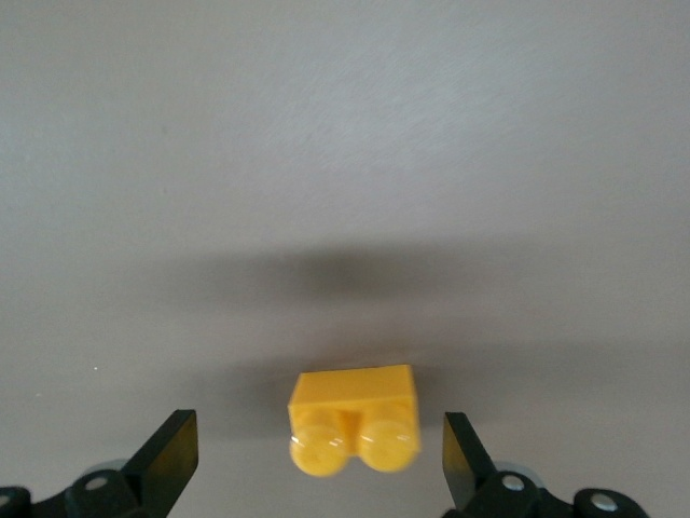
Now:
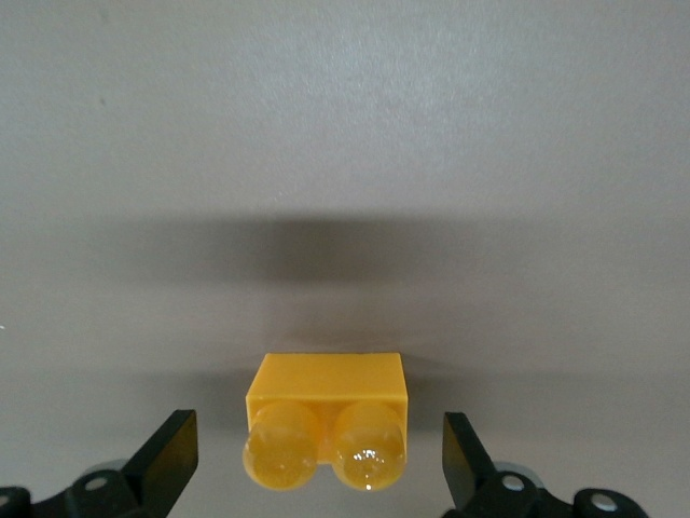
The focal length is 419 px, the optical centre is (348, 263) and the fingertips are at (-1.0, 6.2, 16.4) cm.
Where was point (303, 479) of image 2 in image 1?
[338, 468]
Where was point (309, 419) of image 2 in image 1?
[339, 420]
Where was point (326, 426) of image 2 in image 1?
[353, 424]
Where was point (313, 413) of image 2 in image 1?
[341, 415]
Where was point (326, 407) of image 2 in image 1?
[351, 410]
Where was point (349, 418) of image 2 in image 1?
[371, 417]
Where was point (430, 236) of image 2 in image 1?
[435, 262]
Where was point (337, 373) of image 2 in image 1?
[360, 384]
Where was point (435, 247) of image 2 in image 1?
[437, 272]
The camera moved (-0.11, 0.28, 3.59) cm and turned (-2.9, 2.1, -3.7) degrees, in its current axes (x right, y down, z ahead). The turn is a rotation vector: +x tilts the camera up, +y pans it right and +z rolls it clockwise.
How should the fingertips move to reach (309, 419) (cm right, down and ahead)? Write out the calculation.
Same point in image 1: (339, 420)
Lens distortion: small
With the camera's turn undone = (339, 420) rotated by (2.9, -2.1, 3.7) degrees = (315, 395)
Shift in y = 395 - 419 = -24 px
Pixels from centre = 395 - 263 = 132 px
Depth = (focal length · move down - pixels from centre · move ahead) / shift = (419 · 0.28 - 132 · 3.59) / (-24) = (117.32 - 473.88) / (-24) = -356.56 / (-24) = 14.9 cm
Right of the camera = (x - centre x) · depth / focal length = (309 - 348) · 14.9 / 419 = -1.4 cm
Down from the camera = (y - centre y) · depth / focal length = (419 - 263) · 14.9 / 419 = 5.5 cm
Offset = (right, down, depth) - fingertips = (-1.4, 5.5, 14.9) - (-1.0, 6.2, 16.4) = (-0.4, -0.7, -1.5) cm
If I closed now, would that point be between the fingertips? yes
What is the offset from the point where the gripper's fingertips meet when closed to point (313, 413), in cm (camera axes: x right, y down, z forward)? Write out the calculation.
Same point in image 1: (341, 415)
Lens distortion: small
With the camera's turn undone = (341, 415) rotated by (2.9, -2.1, 3.7) degrees = (317, 390)
Shift in y = 390 - 413 = -23 px
Pixels from centre = 390 - 263 = 127 px
Depth = (focal length · move down - pixels from centre · move ahead) / shift = (419 · 0.28 - 127 · 3.59) / (-23) = (117.32 - 455.93) / (-23) = -338.61 / (-23) = 14.7 cm
Right of the camera = (x - centre x) · depth / focal length = (313 - 348) · 14.7 / 419 = -1.2 cm
Down from the camera = (y - centre y) · depth / focal length = (413 - 263) · 14.7 / 419 = 5.3 cm
Offset = (right, down, depth) - fingertips = (-1.2, 5.3, 14.7) - (-1.0, 6.2, 16.4) = (-0.2, -0.9, -1.7) cm
If I closed now, would that point be between the fingertips? maybe
